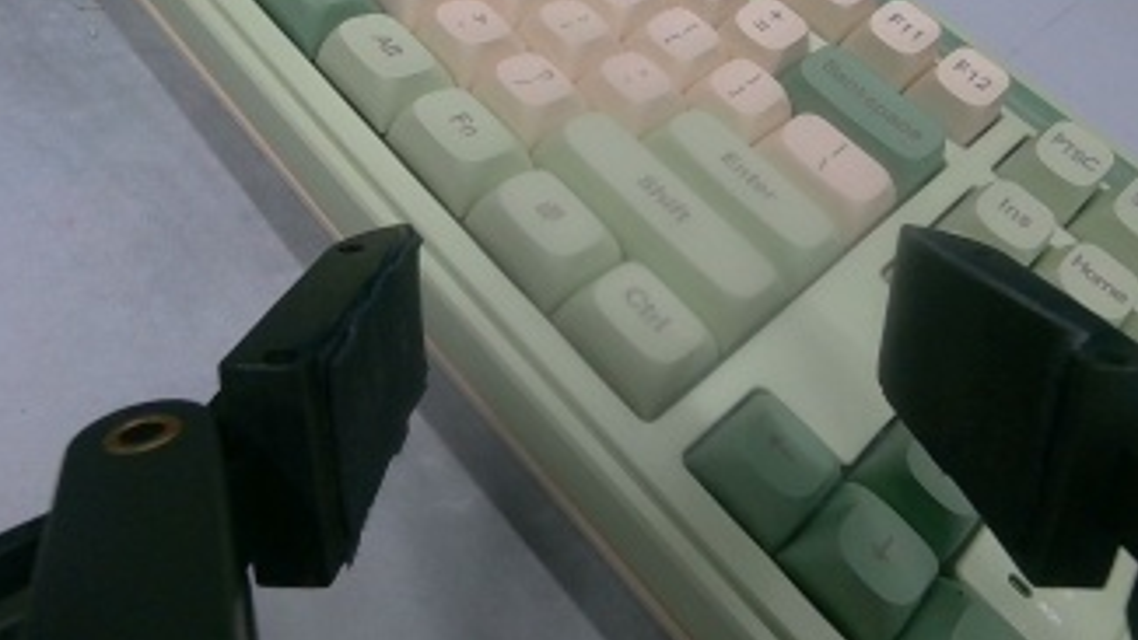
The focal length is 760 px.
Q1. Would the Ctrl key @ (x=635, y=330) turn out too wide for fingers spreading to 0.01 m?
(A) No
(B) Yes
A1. B

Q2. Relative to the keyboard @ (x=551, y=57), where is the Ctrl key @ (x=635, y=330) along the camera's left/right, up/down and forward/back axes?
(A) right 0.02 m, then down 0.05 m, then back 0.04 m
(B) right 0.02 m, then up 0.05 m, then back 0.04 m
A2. A

